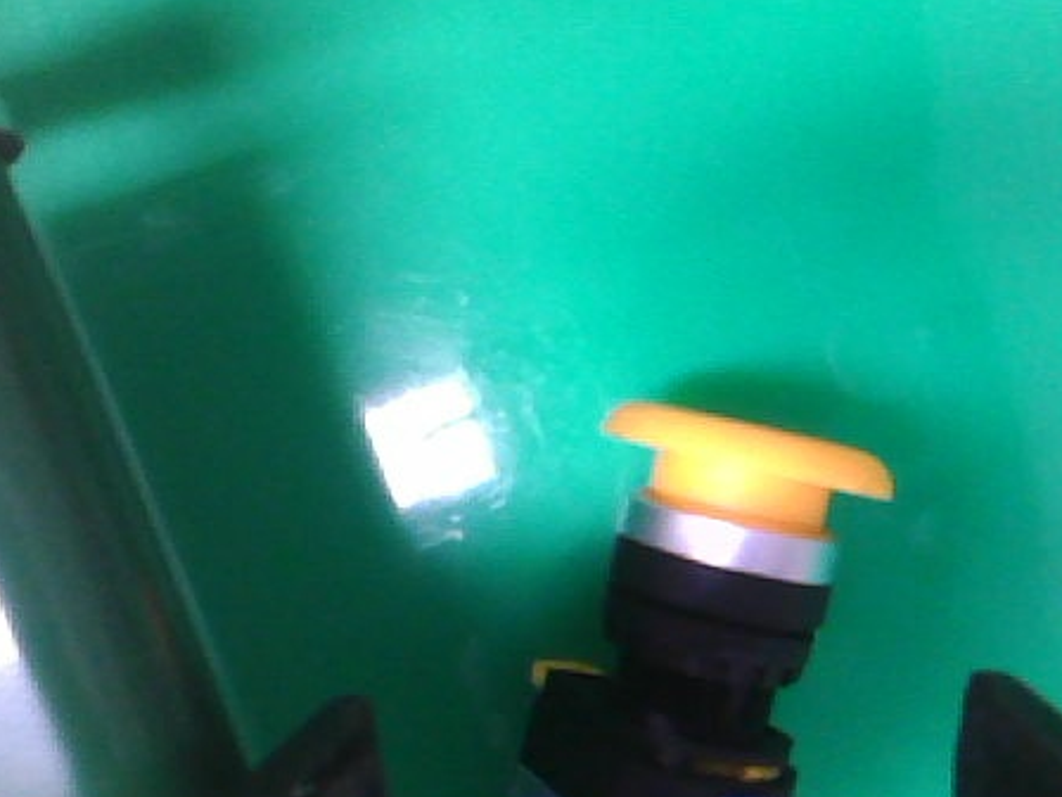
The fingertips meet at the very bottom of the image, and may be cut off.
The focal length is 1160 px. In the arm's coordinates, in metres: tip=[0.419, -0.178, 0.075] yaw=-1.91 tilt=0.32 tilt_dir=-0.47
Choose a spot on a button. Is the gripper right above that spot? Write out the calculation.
Button: at (726, 560)
Going straight down, the gripper lands at: (683, 736)
Offset right in the picture ~ 0.005 m
Offset up in the picture ~ 0.019 m
Picture right, in the arm's axes = (cos(yaw), sin(yaw)) = (cos(-1.91), sin(-1.91)) = (-0.333, -0.943)
Picture up, in the arm's axes = (-sin(yaw), cos(yaw)) = (0.943, -0.333)
Move = offset right * picture right + offset up * picture up = 0.005 * (-0.333, -0.943) + 0.019 * (0.943, -0.333) = (0.016, -0.011) m
New position = tip + move = (0.419, -0.178) + (0.016, -0.011) = (0.435, -0.189) m
Distance to move = sqrt(0.016**2 + (-0.011)**2) = 0.019 m
Lined up (within 0.02 m)? 0.019 < 0.02, so yes
